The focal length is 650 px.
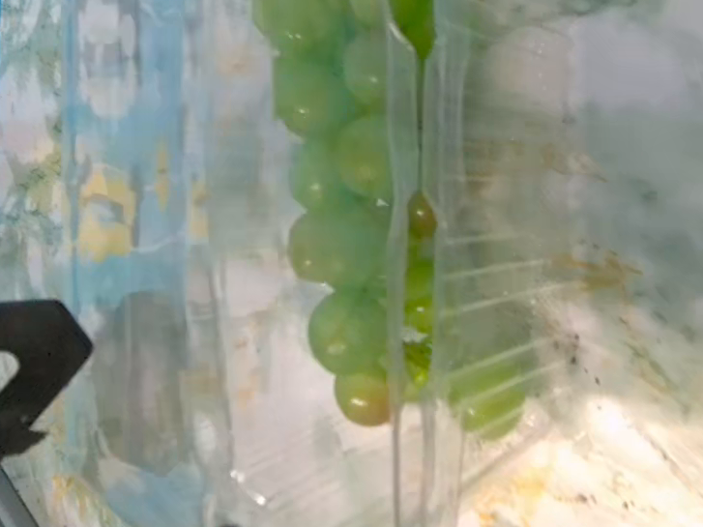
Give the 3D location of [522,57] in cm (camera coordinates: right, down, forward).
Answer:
(4.5, -5.0, 15.8)

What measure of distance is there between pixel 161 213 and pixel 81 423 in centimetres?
14.8

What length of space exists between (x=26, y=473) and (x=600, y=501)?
1.427 ft

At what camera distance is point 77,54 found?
38.8cm

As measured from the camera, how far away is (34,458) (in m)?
0.478

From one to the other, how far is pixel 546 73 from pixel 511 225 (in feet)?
0.124

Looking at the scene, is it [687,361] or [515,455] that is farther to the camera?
[515,455]

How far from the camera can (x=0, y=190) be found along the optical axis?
20.10 inches

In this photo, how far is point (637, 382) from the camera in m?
0.141

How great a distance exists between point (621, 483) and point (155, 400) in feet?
0.777

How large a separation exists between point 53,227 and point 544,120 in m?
0.351

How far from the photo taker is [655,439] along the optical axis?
0.138m

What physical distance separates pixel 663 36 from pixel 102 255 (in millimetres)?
311

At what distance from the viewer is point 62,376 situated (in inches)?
6.86

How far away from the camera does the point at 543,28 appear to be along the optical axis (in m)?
0.153

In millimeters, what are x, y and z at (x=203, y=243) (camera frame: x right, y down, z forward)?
(-57, -10, 289)

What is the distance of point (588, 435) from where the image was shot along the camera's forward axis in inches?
5.98

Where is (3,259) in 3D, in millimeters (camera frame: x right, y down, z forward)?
(-228, -7, 509)

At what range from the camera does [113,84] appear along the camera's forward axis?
352 mm
